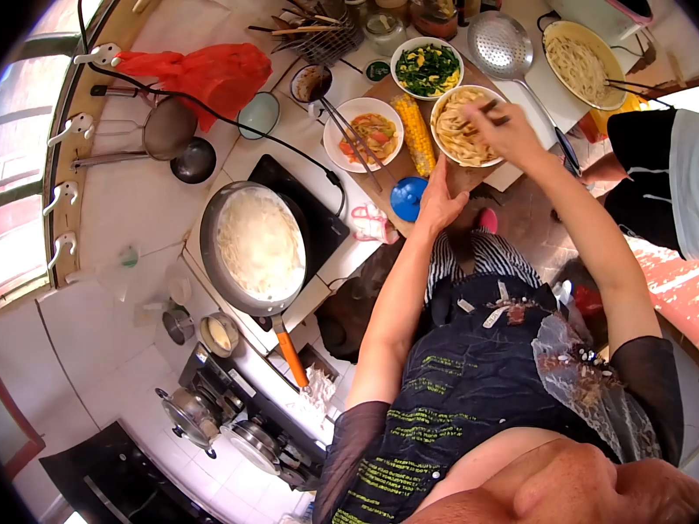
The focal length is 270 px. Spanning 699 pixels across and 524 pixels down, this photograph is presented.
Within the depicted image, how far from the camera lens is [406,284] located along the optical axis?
0.385 metres

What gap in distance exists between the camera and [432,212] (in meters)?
0.422

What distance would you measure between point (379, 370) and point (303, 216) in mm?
404

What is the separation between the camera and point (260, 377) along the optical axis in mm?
890

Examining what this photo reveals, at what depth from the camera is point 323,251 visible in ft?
2.031

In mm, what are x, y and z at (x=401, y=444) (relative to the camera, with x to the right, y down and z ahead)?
(43, 160, 194)

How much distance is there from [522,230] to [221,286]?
1.311 m

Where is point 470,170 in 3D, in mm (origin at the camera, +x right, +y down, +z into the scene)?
(243, -188, 487)

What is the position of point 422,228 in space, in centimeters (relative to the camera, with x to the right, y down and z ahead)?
(11.5, -5.4, 41.6)

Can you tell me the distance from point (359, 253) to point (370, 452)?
0.475m

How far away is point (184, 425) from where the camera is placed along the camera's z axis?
0.714 meters

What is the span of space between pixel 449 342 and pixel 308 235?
42.7 cm

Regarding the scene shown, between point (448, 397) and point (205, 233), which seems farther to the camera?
point (205, 233)

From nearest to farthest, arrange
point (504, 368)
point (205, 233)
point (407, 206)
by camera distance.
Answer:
point (504, 368) → point (407, 206) → point (205, 233)

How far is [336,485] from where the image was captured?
0.576ft

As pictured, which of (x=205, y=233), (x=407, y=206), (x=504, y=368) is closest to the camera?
(x=504, y=368)

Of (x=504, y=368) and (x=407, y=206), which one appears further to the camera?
(x=407, y=206)

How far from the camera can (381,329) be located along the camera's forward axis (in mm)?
360

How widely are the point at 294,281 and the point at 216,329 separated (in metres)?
0.485

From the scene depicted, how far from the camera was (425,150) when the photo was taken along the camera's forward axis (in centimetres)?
46.8

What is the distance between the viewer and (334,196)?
605 millimetres

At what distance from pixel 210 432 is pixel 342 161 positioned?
3.264 feet
